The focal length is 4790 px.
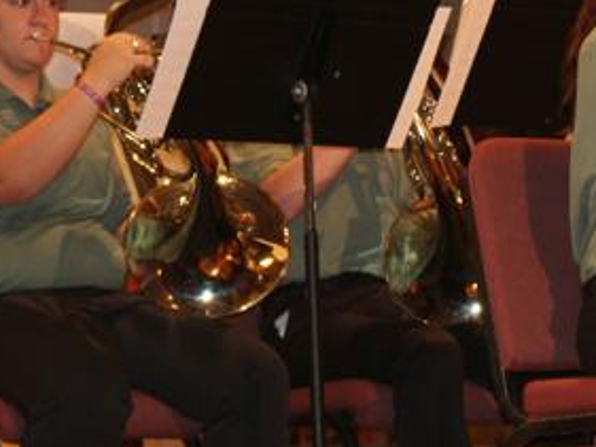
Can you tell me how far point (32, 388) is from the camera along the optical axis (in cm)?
739

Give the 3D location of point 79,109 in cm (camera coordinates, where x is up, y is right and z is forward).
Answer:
(18, -34, 745)

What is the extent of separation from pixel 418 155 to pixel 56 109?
1129mm

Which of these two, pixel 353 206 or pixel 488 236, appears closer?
pixel 488 236

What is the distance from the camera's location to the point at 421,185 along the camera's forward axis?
8.51 meters

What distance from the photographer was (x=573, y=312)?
750 centimetres

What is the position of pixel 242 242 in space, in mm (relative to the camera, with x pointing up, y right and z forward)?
(-31, -90, 7799)

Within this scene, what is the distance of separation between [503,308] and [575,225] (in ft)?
0.66

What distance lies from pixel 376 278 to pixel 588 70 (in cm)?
155

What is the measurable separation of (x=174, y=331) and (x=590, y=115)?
0.87 m

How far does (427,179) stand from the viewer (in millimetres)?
8407

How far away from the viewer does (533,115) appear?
863 cm

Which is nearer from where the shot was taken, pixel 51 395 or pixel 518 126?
pixel 51 395

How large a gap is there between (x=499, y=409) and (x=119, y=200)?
29.6 inches

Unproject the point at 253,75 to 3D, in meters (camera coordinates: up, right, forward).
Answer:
(0.22, -0.07, 7.08)

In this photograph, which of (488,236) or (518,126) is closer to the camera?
(488,236)

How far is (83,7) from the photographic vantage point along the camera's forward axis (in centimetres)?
1720

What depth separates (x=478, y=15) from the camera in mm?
8327

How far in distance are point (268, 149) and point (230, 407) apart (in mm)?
1489

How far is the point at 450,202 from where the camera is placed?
831cm

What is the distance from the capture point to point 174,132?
694 centimetres
